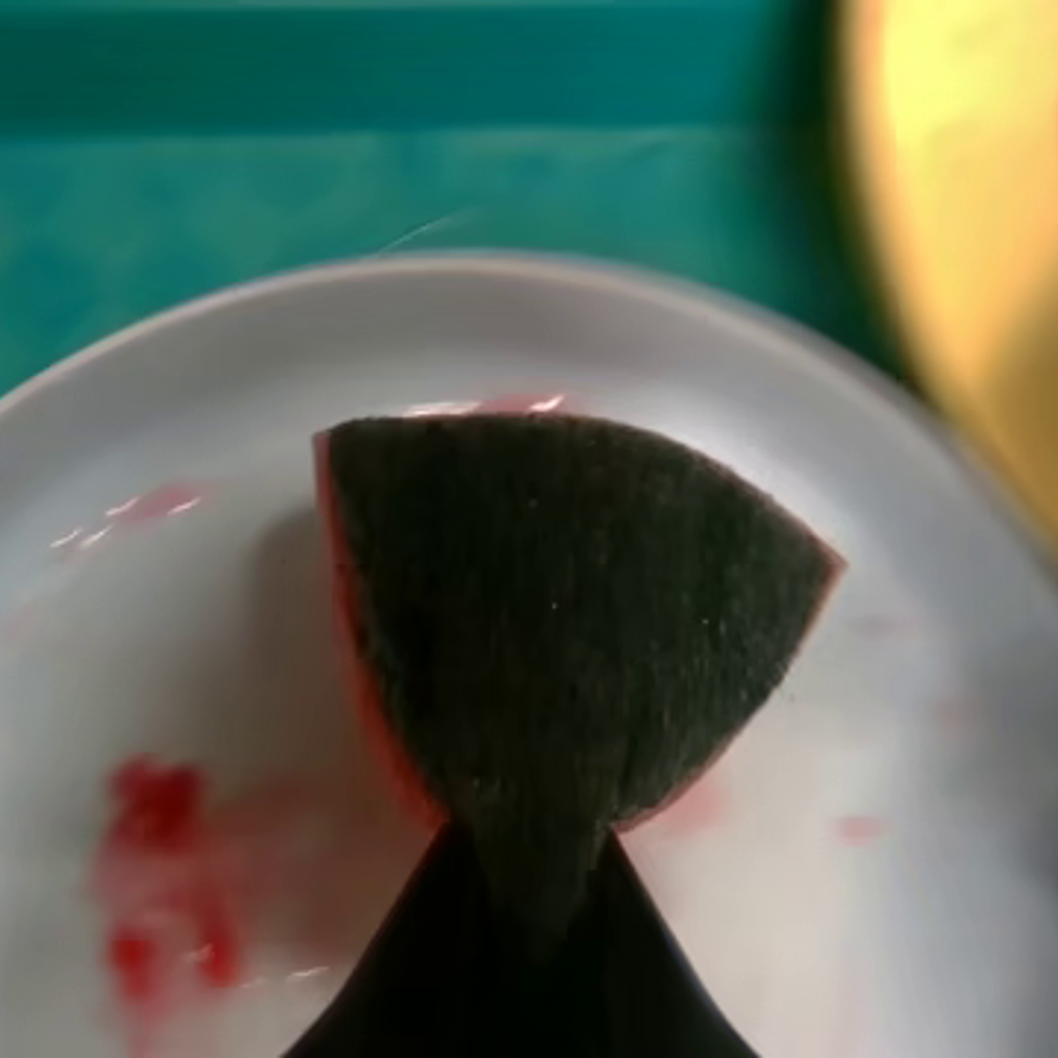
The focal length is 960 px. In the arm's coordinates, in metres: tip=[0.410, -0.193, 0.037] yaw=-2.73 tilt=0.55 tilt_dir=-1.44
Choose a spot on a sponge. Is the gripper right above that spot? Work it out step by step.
Sponge: pixel (562, 615)
Spot straight below the gripper: (514, 869)
Error right in the image ≈ 0.003 m
Error up in the image ≈ 0.026 m
Image right, in the arm's axes = (cos(yaw), sin(yaw)) = (cos(-2.73), sin(-2.73)) = (-0.916, -0.400)
Image up, in the arm's axes = (-sin(yaw), cos(yaw)) = (0.400, -0.916)
Move = error right * image right + error up * image up = 0.003 * (-0.916, -0.400) + 0.026 * (0.400, -0.916) = (0.008, -0.025) m
Goal = tip + move = (0.410, -0.193) + (0.008, -0.025) = (0.418, -0.218) m
Length of the move = sqrt(0.008^2 + (-0.025)^2) = 0.026 m
Lined up (within 0.02 m)? 0.026 >= 0.02, so no
